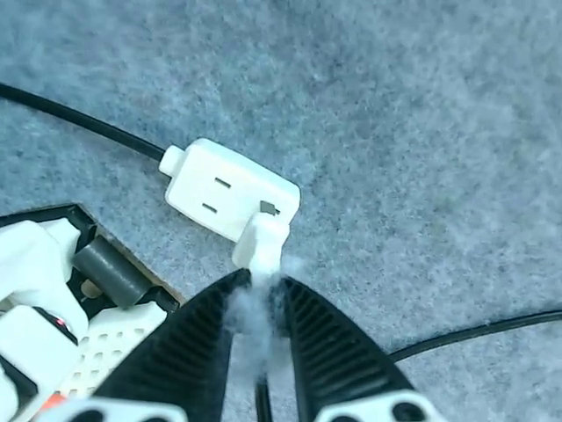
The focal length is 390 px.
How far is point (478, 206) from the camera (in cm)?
17.0
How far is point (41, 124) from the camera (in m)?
0.16
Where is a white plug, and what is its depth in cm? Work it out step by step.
Location: (217, 188)
Opposite edges: (206, 227), (244, 157)
Size in the image = sqrt((244 - 206)**2 + (227 - 157)**2) = 80 px
Real size ~ 3.2 cm
Depth = focal length * real size / size in the image = 390 * 3.2 / 80 = 15.6 cm
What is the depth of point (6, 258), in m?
0.14
